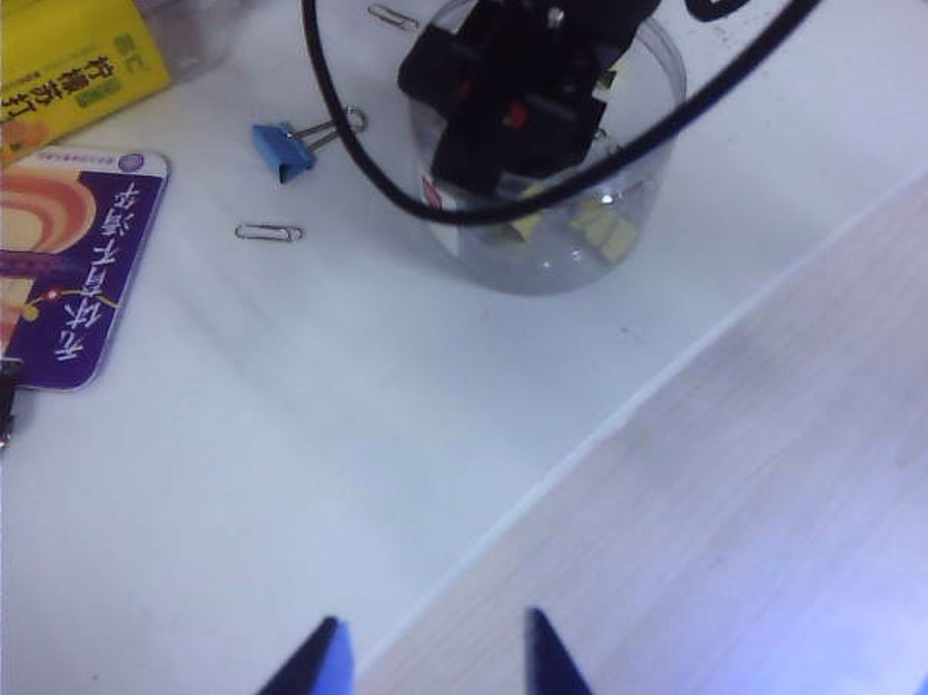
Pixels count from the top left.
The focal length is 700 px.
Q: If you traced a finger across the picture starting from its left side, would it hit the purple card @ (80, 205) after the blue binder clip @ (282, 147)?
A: no
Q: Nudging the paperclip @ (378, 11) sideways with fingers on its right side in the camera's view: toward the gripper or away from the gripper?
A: away from the gripper
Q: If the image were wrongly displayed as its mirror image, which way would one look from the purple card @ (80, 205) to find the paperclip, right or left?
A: left
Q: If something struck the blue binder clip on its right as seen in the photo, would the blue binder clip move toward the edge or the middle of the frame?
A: the edge
